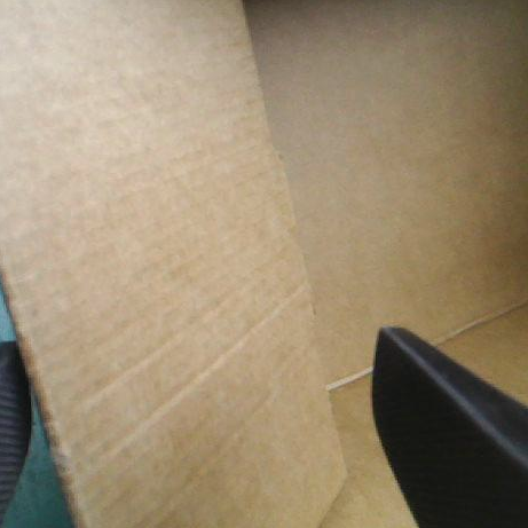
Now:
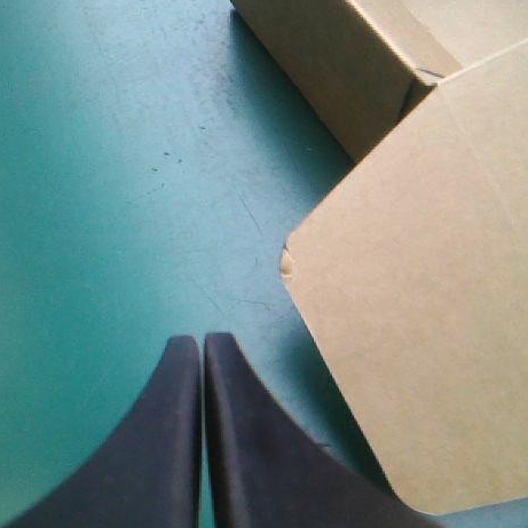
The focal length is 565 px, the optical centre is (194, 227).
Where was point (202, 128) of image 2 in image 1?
out of view
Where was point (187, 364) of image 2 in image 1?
on the gripper
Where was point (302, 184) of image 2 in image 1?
out of view
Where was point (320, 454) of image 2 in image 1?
on the gripper
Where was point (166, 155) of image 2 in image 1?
out of view
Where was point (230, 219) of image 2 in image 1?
out of view
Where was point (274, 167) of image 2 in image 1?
out of view
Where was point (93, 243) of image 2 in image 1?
out of view
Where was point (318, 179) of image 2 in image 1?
out of view
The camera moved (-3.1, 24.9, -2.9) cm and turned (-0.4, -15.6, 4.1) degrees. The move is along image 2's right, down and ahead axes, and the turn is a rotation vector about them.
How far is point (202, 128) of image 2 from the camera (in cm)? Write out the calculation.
Match in image 1: out of view, so can't triangulate
Depth by eye ≈ 35.5 cm
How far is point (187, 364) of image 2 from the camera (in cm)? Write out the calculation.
Match in image 1: it moves with the camera, so can't triangulate
Depth by eye ≈ 10.0 cm
